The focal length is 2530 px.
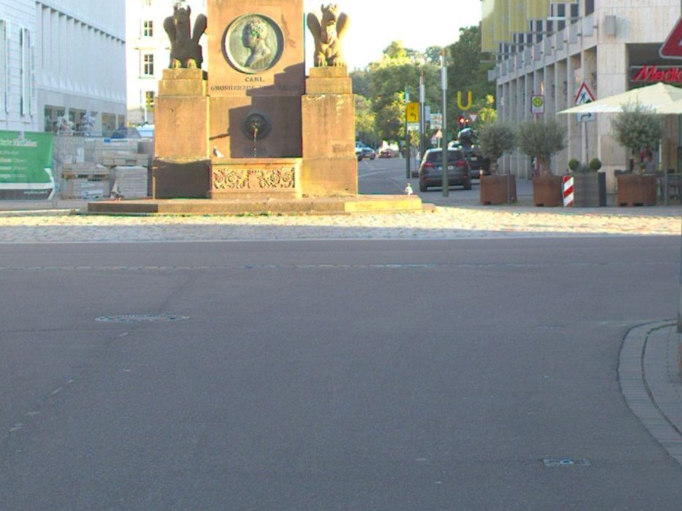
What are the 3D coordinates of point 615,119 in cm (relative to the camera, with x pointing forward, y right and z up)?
(7067, 769, 377)

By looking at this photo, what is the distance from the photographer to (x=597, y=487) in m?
11.4

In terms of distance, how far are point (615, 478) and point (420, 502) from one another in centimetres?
115

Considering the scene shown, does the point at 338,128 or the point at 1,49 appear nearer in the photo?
the point at 338,128

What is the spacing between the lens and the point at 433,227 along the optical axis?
38676 mm

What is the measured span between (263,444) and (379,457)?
31.4 inches

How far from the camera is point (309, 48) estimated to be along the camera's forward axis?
1787 inches

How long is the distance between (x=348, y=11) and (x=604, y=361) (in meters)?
28.6

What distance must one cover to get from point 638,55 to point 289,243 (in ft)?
125

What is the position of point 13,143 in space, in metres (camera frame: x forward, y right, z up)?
(62.77, -8.12, 2.75)

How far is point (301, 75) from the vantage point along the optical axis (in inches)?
1788

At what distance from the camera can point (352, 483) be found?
459 inches

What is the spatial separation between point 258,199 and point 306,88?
8.72ft

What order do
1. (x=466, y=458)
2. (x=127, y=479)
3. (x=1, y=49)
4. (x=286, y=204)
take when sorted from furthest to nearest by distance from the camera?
(x=1, y=49) → (x=286, y=204) → (x=466, y=458) → (x=127, y=479)

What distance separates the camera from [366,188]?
44.9m

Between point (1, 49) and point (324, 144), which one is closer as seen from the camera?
point (324, 144)

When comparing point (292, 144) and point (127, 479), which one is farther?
point (292, 144)

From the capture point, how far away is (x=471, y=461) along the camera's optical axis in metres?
12.4

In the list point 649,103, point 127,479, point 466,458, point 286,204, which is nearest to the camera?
point 127,479

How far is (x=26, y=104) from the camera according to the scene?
248 ft

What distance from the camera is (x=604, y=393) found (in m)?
15.7

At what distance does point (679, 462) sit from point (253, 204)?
102ft

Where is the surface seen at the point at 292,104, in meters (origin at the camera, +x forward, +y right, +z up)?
(45.41, -0.88, 2.69)
